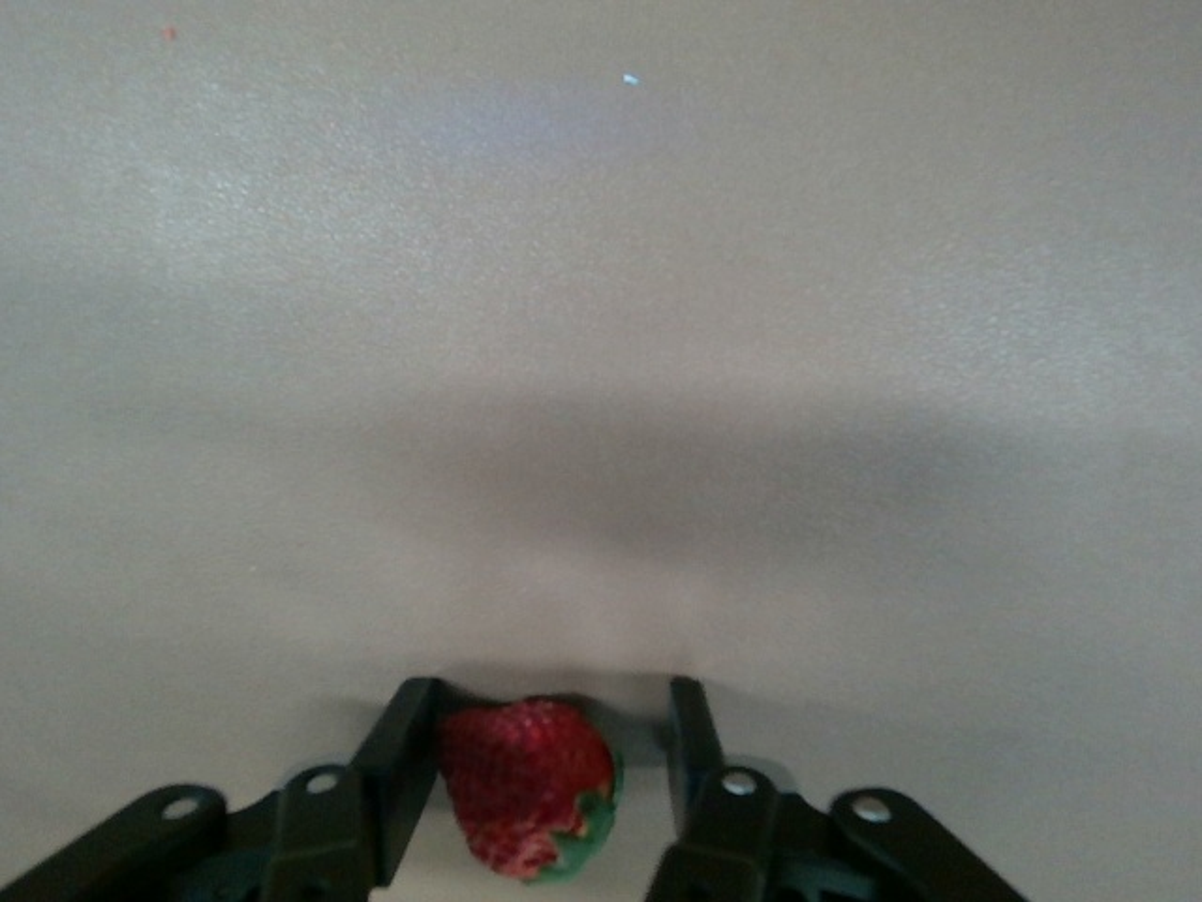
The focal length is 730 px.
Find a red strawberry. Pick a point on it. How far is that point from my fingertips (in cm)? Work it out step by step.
Where the fingertips would meet: pixel (557, 718), depth ~ 16.4 cm
Red strawberry: pixel (532, 771), depth ~ 13.6 cm
Forward = object depth - fingertip depth = 13.6 - 16.4 = -2.8 cm
Right of the fingertips ~ -0.3 cm
Down from the fingertips ~ 0.0 cm
Straight-line distance = sqrt(forward**2 + right**2 + down**2) = sqrt((-2.8)**2 + (-0.3)**2 + 0.0**2) = 2.8 cm
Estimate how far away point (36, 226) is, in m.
0.14
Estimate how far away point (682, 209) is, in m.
0.14
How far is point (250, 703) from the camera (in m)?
0.15
